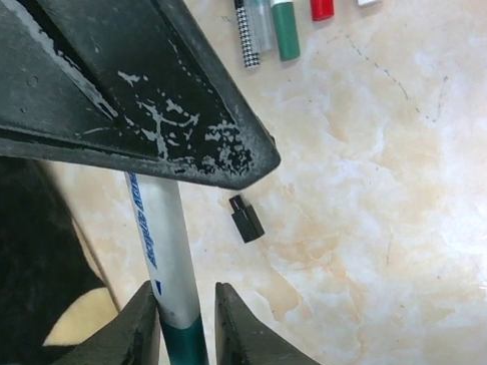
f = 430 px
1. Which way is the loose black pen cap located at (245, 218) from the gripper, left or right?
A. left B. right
B
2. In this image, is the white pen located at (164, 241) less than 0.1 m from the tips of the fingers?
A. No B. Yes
B
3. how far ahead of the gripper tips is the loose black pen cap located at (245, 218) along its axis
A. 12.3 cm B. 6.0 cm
A
